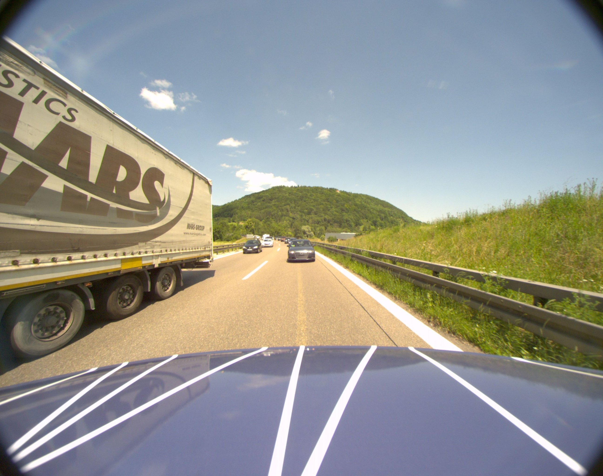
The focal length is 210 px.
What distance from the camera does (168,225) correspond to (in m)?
5.65

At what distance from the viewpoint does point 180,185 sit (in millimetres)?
6351

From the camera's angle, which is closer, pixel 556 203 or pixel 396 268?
pixel 396 268

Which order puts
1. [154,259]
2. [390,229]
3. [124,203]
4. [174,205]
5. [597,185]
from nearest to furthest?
[124,203] → [154,259] → [174,205] → [597,185] → [390,229]

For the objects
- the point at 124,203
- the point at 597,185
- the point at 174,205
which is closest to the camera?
the point at 124,203

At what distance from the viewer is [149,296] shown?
507cm

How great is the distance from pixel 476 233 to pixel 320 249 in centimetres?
1219

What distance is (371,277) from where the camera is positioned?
7.09m

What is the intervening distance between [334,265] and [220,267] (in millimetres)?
6557

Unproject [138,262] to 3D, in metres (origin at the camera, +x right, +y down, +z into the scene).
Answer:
(-3.54, 0.47, 4.55)

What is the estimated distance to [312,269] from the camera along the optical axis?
10.6 meters

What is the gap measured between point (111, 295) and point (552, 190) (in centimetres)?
1470

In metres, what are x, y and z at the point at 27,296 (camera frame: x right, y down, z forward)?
(-3.50, 0.72, 2.69)

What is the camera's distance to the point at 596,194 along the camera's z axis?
7.04m

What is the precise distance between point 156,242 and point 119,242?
3.43 feet

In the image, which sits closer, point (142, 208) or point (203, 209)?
point (142, 208)

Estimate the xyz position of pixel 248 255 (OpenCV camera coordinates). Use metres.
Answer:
(-5.26, 1.48, 20.69)

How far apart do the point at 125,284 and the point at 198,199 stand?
3897mm

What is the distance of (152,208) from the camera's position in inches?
199

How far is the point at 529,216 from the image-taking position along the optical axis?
7.87 metres

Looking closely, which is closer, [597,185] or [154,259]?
[154,259]

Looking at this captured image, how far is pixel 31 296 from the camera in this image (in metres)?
2.73

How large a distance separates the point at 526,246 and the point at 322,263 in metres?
8.58
